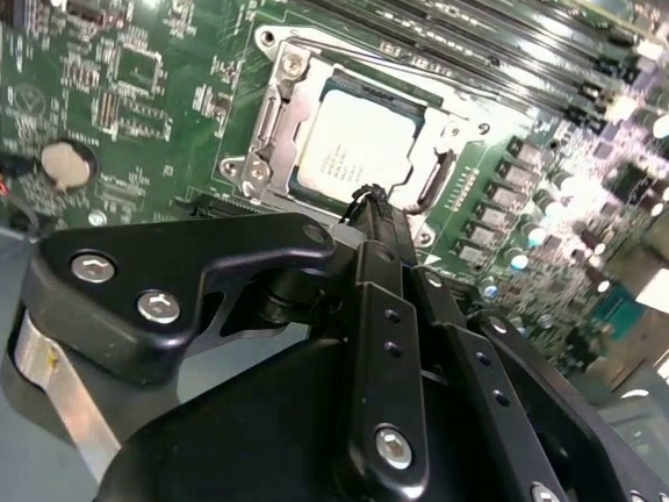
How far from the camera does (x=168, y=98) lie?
0.625 ft

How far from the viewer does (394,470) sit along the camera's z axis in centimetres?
6.1

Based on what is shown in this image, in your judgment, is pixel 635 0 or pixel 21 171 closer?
pixel 635 0

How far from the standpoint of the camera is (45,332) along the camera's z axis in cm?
7.4

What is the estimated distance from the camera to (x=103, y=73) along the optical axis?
186mm

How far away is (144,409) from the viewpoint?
0.232 ft

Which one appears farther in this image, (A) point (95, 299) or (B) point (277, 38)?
(B) point (277, 38)

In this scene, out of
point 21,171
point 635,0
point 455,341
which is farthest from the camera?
point 21,171

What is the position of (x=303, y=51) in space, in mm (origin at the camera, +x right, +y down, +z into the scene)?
(-12, -76, 175)

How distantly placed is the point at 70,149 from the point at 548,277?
0.23 metres

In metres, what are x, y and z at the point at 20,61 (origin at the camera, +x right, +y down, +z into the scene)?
(-0.126, -0.076, 0.185)

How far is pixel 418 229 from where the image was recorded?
0.21 metres

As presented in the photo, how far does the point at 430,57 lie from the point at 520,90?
0.04 metres

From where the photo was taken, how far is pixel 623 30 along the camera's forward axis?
0.563 feet

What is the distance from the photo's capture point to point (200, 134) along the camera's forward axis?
0.649 feet

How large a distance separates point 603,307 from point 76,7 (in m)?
0.27

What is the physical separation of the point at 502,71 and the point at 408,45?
39 millimetres
